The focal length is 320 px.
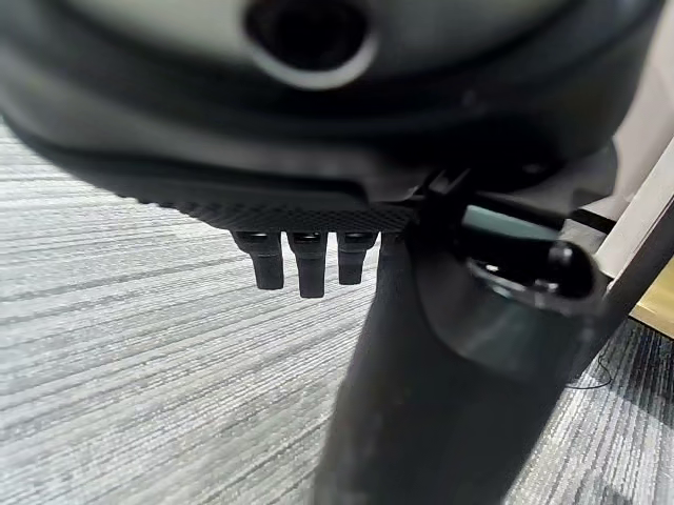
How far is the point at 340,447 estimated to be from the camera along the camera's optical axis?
3.50 inches

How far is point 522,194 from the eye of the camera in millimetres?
60

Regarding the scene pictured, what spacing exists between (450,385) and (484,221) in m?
0.033

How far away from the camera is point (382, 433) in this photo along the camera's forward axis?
7.7 centimetres

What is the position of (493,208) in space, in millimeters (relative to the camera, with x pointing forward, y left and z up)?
(62, -27, 11)

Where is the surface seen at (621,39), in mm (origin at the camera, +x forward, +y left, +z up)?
(39, -34, 28)

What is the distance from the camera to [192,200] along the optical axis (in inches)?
2.59

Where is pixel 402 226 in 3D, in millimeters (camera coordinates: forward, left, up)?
(74, -12, 9)

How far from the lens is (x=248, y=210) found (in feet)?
0.235

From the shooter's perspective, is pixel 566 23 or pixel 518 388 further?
pixel 518 388

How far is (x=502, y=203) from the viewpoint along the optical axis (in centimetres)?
6.1

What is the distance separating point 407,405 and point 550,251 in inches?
1.72

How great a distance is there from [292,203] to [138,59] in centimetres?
3.2

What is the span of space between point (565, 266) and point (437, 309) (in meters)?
0.025

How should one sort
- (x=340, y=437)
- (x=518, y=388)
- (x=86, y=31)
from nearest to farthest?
(x=86, y=31), (x=518, y=388), (x=340, y=437)

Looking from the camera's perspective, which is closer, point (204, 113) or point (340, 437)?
point (204, 113)

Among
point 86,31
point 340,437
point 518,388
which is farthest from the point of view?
point 340,437

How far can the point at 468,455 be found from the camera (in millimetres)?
70

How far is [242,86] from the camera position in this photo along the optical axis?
0.148ft

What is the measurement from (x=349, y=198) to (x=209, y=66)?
0.030 metres

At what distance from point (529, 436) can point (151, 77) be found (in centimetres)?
9.3

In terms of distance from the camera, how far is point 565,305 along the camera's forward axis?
0.175 ft

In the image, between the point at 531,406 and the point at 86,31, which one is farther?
the point at 531,406
